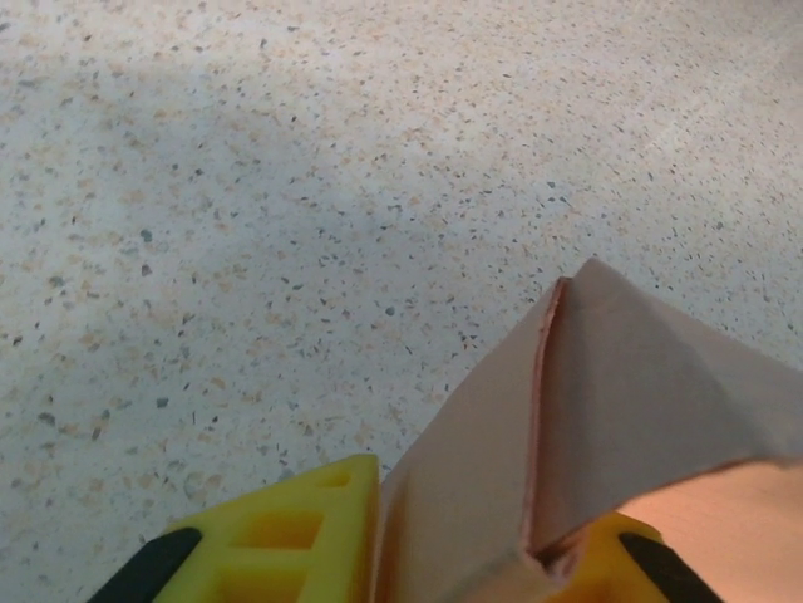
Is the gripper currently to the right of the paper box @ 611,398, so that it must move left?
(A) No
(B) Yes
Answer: A
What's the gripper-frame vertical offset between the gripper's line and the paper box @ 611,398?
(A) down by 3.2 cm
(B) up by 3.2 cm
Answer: B
